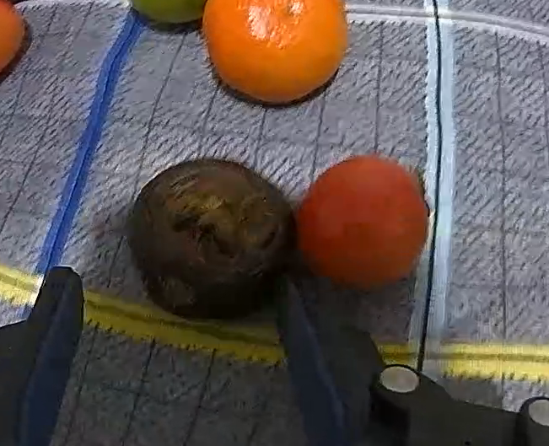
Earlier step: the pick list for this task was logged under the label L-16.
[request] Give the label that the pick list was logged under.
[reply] The pick list was logged under the label L-16.
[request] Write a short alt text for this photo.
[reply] Gripper near a dark round object and colourful produce
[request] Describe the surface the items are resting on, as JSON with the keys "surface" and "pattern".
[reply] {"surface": "grey cloth", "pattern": "coloured stripes and thin dark lines"}
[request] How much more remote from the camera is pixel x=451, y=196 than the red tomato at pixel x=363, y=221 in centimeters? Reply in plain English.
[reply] Pixel x=451, y=196 sits deeper in the scene than the red tomato at pixel x=363, y=221, by 2.6 centimetres.
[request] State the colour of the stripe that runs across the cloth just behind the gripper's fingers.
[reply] Yellow
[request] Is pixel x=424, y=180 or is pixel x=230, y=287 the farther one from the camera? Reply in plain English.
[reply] Of pixel x=424, y=180 and pixel x=230, y=287, the one sitting further away is pixel x=424, y=180.
